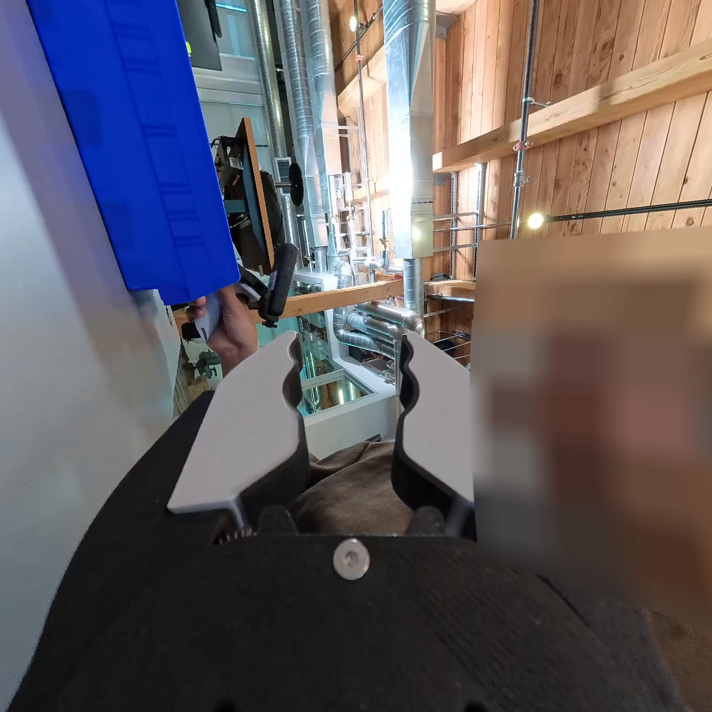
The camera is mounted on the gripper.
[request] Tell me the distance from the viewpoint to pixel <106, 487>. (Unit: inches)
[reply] 5.6
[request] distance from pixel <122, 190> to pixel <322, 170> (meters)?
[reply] 5.140
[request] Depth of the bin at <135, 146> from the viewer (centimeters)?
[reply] 26.2
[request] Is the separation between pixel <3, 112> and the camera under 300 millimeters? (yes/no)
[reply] yes
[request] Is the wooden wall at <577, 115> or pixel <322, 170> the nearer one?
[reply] wooden wall at <577, 115>
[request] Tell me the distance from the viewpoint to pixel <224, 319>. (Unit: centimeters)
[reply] 41.6
